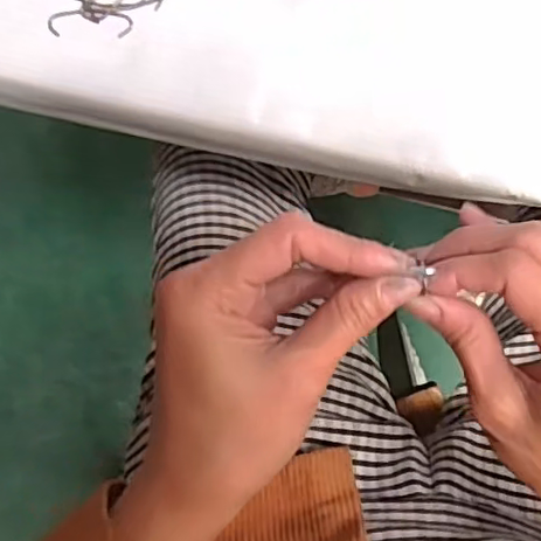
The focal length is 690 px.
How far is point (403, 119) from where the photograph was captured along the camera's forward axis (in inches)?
13.08

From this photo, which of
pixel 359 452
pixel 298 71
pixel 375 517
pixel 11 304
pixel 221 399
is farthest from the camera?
pixel 11 304

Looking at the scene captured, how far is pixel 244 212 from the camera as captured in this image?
498mm

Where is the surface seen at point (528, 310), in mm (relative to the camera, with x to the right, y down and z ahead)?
(92, 14, 240)

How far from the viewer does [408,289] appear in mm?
247

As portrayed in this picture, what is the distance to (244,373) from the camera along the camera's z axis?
0.23 metres

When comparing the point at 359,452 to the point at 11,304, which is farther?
the point at 11,304

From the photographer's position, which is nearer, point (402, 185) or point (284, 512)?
point (402, 185)

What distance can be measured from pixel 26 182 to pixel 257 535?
0.97m

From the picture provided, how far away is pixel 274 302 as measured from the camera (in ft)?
0.92

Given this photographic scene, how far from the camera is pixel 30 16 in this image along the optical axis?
349 mm

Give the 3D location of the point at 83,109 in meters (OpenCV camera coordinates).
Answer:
(-0.093, -0.081, 0.356)

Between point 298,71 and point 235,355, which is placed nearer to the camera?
point 235,355

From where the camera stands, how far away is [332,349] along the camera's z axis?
0.794ft

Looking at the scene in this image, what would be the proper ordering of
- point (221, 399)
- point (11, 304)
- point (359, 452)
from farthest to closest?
point (11, 304) > point (359, 452) > point (221, 399)

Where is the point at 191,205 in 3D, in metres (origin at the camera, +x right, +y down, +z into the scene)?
(-0.056, -0.047, 0.504)

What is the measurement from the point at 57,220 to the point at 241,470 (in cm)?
108.3

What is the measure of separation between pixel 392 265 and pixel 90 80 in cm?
19.5

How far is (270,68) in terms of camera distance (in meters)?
0.34

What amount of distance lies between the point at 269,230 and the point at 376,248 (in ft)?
0.12

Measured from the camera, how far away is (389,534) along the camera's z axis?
372mm

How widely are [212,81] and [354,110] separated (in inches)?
2.82

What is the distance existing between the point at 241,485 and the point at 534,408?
110 mm
